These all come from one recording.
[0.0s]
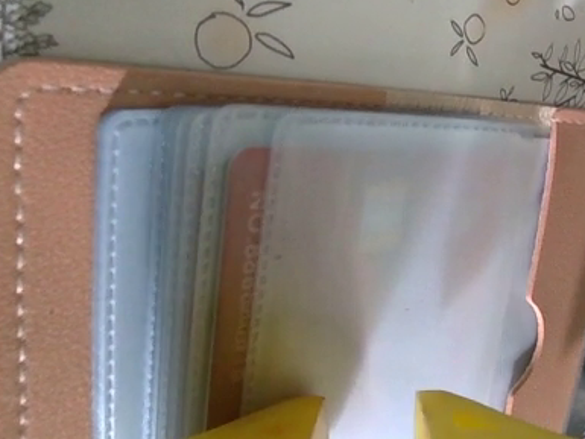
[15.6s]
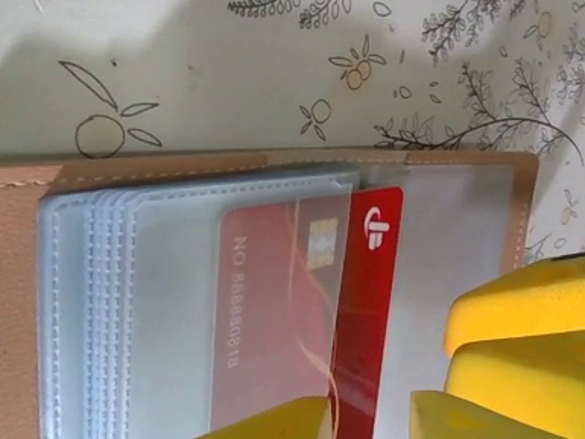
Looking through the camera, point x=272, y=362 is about 0.131 meters away.
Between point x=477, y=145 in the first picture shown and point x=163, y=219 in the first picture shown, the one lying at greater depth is point x=477, y=145 in the first picture shown.
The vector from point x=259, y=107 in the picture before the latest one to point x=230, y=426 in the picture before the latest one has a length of 0.043 meters.
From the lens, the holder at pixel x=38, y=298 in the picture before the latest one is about 0.076 meters away.
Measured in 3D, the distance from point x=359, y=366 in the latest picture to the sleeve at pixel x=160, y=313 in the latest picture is 0.064 meters.
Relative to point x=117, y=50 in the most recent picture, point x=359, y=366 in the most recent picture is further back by 0.049 meters.
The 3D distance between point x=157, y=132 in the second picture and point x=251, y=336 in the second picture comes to 0.045 meters.
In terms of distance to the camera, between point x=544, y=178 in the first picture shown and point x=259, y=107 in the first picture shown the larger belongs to point x=544, y=178 in the first picture shown.
